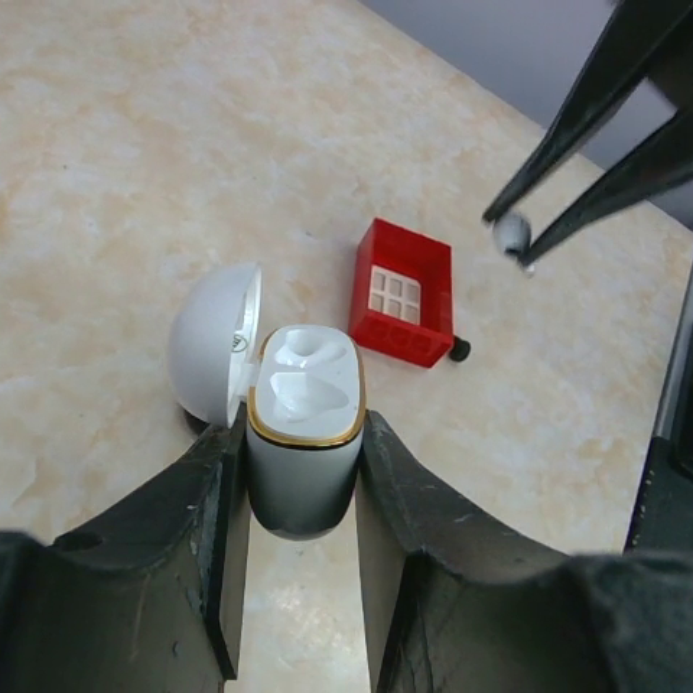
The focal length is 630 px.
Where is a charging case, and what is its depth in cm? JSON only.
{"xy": [296, 376], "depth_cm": 12.2}
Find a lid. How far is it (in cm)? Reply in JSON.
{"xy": [211, 340], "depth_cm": 11.6}
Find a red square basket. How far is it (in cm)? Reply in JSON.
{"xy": [403, 270], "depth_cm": 48.7}
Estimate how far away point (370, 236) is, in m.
0.457
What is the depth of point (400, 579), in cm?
7.2
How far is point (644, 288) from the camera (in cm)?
59.2
